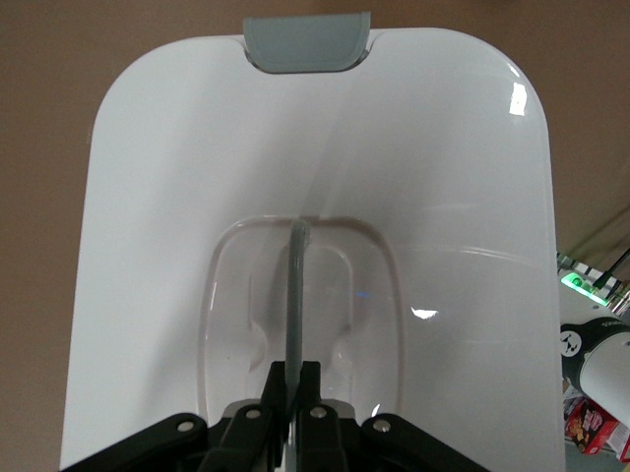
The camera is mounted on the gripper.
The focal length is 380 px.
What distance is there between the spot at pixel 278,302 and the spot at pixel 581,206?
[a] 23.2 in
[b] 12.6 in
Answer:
[a]
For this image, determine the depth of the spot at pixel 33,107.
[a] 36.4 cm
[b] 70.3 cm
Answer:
[a]
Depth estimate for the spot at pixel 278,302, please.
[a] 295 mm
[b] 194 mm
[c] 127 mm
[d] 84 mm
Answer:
[b]
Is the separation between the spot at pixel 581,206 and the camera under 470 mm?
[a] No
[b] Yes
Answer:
[a]
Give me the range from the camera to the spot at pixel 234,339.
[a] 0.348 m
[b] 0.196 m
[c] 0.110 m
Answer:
[b]
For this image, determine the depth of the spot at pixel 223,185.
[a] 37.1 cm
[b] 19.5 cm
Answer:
[b]
